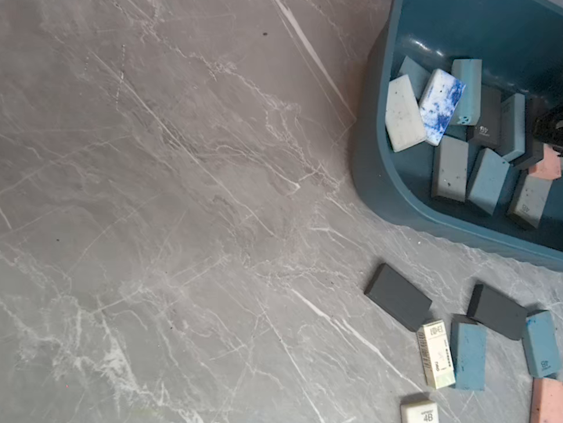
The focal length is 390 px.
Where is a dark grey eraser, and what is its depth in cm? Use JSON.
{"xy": [392, 291], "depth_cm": 26.9}
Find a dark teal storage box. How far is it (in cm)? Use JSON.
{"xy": [461, 13], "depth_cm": 27.7}
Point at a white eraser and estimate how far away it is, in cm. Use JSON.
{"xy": [419, 414], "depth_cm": 26.5}
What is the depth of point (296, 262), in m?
0.261
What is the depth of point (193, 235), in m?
0.243
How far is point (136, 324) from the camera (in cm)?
22.8
